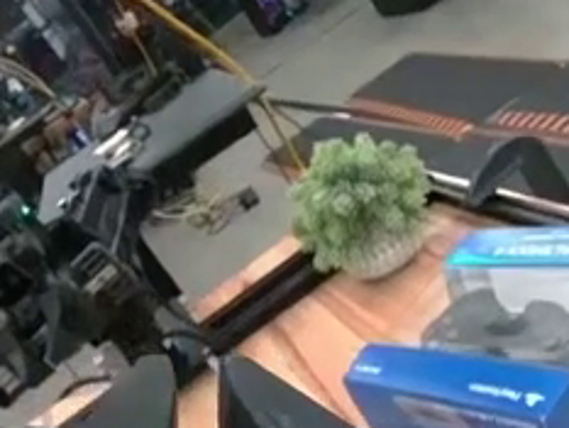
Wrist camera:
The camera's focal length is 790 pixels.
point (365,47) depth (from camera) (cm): 522
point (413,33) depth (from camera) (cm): 488
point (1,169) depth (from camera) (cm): 364
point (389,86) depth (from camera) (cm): 426
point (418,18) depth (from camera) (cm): 508
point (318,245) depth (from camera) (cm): 82
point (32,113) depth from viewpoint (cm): 373
